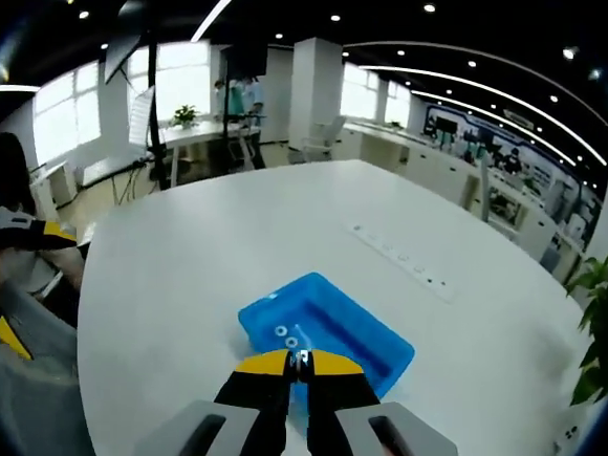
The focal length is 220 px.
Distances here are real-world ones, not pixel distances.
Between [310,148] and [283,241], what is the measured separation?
1.841 metres

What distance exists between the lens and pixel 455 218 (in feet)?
2.089

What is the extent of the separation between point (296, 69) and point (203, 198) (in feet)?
12.577

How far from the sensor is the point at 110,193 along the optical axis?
223.5 centimetres

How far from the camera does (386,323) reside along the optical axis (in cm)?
28.5

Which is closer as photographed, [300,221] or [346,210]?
[300,221]

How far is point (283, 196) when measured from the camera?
0.610 m

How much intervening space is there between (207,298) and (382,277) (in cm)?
29.2

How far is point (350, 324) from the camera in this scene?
25.3 centimetres

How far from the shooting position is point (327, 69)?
10.208 feet

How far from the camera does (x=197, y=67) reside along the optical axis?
114.77 inches

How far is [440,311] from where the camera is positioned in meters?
0.303

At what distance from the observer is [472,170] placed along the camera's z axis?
6.011ft

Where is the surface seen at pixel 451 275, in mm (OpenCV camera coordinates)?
(311, 94, 385)

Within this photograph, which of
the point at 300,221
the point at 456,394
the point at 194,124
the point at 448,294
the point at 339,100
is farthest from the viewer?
the point at 339,100

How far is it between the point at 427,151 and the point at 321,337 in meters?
2.587

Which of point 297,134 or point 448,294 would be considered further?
point 297,134

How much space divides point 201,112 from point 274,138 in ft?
5.360

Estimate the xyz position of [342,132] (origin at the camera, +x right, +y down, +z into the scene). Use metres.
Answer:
(0.556, -1.384, 2.971)

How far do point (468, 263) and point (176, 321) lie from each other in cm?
60.2

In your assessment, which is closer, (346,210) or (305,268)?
(305,268)

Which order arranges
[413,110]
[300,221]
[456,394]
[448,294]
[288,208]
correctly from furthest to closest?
[413,110]
[288,208]
[300,221]
[448,294]
[456,394]

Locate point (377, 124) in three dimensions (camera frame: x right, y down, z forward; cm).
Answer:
(197.2, -278.9, 523.5)
